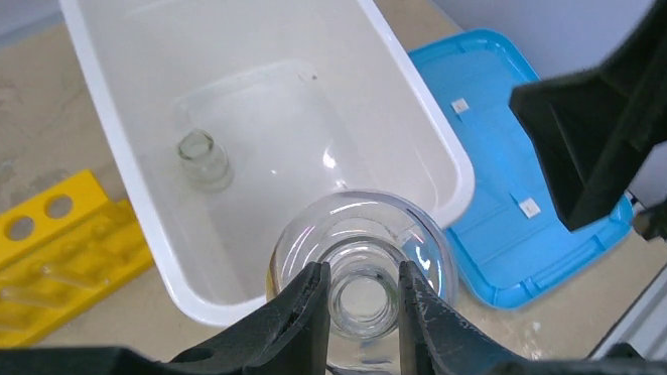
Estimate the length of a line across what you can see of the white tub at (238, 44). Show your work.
Real size: about 23.1 cm
Opposite edges: (117, 161), (393, 35)
Apparent size = sqrt((393 - 117)^2 + (161 - 35)^2) = 303 px
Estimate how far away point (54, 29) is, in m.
0.522
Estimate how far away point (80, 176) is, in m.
0.374
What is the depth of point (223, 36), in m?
0.470
